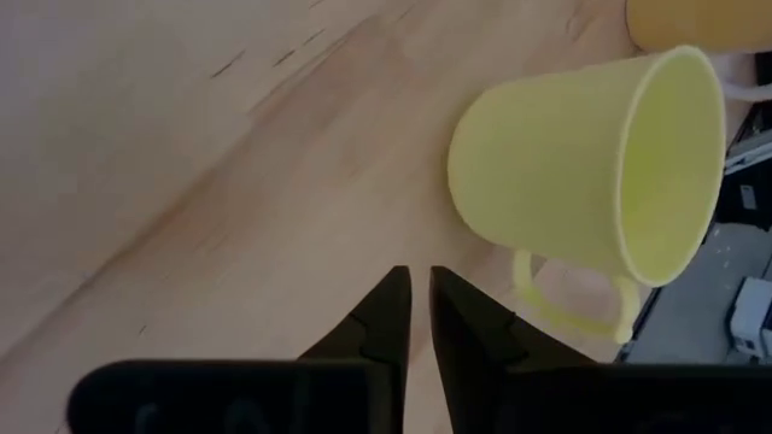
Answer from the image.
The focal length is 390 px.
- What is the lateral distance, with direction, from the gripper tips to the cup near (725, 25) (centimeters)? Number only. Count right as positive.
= 18.9
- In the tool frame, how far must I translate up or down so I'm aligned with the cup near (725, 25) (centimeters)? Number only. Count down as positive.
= -8.6
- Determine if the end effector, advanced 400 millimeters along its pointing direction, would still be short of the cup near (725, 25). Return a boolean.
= False
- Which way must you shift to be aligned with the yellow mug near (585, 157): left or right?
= right
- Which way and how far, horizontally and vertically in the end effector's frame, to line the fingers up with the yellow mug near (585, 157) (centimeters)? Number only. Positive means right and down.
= [5.6, -3.1]
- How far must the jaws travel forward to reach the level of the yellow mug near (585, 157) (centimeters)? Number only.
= 3.5
